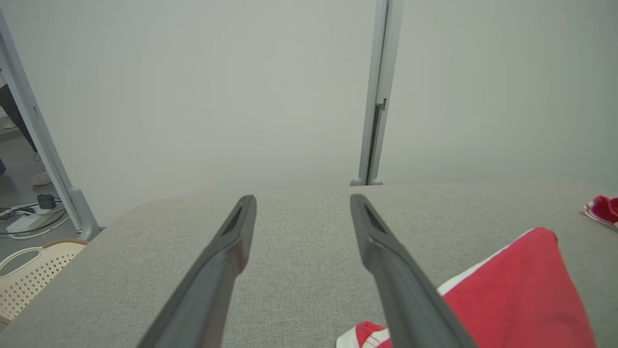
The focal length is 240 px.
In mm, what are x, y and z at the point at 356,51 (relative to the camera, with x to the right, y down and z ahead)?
(130, -375, 657)

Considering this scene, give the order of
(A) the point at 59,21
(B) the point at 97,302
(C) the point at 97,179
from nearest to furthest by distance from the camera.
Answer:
(B) the point at 97,302, (A) the point at 59,21, (C) the point at 97,179

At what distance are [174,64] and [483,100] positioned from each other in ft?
3.03

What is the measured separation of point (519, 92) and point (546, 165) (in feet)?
1.09

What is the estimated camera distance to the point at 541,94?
2.363ft

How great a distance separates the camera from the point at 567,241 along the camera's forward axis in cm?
32.0

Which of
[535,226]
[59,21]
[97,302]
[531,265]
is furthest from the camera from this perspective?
[59,21]

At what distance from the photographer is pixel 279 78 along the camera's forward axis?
0.68m

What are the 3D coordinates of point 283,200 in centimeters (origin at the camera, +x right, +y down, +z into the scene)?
(-5.0, 2.9, 44.3)

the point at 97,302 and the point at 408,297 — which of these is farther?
the point at 97,302

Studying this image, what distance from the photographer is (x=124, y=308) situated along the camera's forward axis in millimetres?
244

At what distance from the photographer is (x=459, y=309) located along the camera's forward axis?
0.616 feet

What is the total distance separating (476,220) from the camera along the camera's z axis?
0.37m

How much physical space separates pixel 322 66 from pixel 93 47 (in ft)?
2.05

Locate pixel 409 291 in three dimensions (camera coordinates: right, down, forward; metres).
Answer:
(0.026, 0.028, 0.061)

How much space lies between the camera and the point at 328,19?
24.32 inches

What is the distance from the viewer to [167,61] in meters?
0.64

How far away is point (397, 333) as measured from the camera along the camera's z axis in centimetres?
6.1

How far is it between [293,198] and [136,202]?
27.32 inches

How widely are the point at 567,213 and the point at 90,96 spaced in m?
1.16

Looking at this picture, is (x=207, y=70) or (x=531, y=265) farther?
(x=207, y=70)

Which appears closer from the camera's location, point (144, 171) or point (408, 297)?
point (408, 297)

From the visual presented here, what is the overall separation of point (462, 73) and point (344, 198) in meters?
0.58
